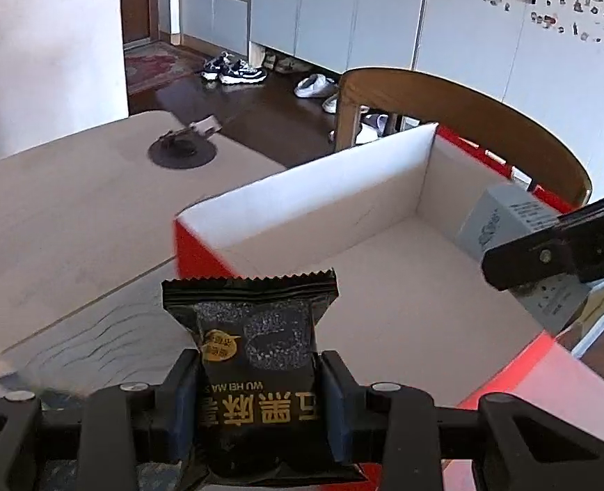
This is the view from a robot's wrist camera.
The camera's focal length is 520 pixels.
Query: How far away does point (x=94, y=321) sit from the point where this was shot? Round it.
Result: 40 cm
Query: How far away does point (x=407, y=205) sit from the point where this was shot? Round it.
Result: 53 cm
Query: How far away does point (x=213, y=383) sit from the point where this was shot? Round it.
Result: 13 cm
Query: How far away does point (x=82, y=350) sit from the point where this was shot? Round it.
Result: 37 cm
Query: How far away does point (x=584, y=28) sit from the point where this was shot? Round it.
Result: 151 cm
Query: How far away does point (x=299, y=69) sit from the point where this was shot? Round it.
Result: 267 cm
